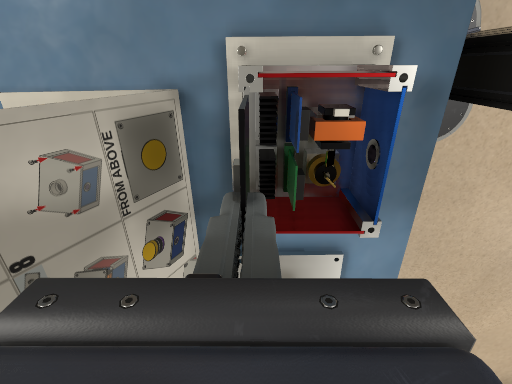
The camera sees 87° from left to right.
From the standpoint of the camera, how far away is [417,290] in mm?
71

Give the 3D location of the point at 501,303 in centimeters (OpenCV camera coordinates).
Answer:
(147.3, 66.9, 161.5)

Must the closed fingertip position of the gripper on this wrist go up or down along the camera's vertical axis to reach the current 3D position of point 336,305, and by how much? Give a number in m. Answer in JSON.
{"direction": "down", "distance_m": 0.019}

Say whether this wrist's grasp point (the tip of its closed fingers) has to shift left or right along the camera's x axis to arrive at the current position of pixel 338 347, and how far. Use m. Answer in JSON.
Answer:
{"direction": "right", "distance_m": 0.025}

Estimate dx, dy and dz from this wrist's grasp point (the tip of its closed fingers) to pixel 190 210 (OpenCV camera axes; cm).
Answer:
(-7.6, 1.4, 17.5)

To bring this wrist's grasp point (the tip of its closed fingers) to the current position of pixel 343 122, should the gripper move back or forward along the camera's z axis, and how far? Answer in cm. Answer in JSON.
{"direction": "forward", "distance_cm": 5.9}

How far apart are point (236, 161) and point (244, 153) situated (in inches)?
1.25

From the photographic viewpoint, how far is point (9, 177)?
0.175 m

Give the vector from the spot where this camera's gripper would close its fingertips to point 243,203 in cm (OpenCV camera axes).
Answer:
(0.0, -0.3, -2.0)

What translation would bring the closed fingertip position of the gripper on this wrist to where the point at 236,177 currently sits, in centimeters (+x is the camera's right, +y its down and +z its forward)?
(-0.5, -1.8, -0.3)

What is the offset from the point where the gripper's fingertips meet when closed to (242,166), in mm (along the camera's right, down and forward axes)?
(0, -22, -29)

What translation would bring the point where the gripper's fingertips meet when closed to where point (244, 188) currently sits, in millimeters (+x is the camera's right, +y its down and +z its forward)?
(1, -11, -24)

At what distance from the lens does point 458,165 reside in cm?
123.8

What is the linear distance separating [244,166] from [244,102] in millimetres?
38

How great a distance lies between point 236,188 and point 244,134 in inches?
1.72

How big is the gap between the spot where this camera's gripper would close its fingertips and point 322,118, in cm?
12.1

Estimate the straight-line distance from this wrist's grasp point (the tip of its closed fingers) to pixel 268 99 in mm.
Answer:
137

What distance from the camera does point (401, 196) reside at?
34.4cm

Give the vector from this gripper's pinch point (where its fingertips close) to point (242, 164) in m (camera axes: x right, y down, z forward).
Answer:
(0.000, -0.023, -0.029)

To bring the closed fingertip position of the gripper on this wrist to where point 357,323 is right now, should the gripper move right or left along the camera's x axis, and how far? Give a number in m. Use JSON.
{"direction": "right", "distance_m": 0.030}
